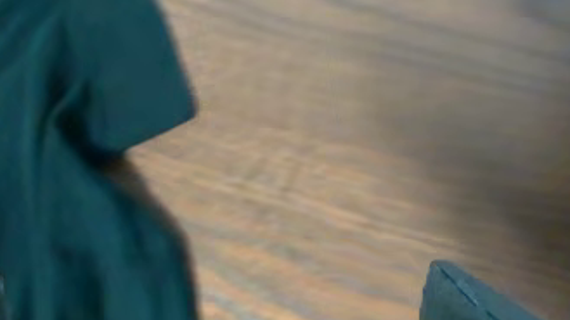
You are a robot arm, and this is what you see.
Q1. How far is the spot at (222, 272) from where the picture was taken?
A1. 33.3 centimeters from the camera.

Q2. distance from camera to the spot at (66, 161)?
A2. The depth is 36.4 centimeters.

Q3. Work out how far the spot at (375, 56) is from the camera's viewpoint.
A3. Estimated at 38.2 centimeters.

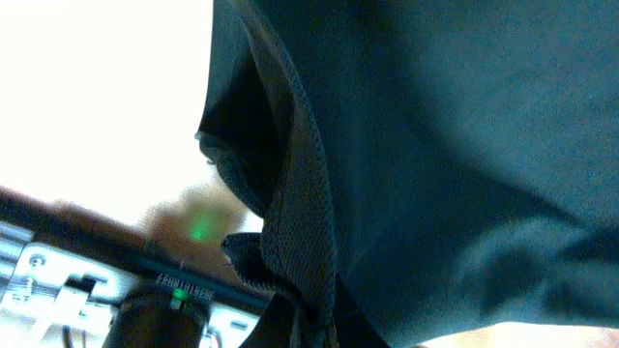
Q4. How far is the spot at (86, 283) from where the picture was taken?
A4. 21.2 centimeters from the camera.

Q5. distance from camera to the spot at (103, 172)?
A5. The depth is 20.7 centimeters.

Q6. Work out how far the spot at (152, 198) is from the camera's viewpoint.
A6. Estimated at 22.1 centimeters.

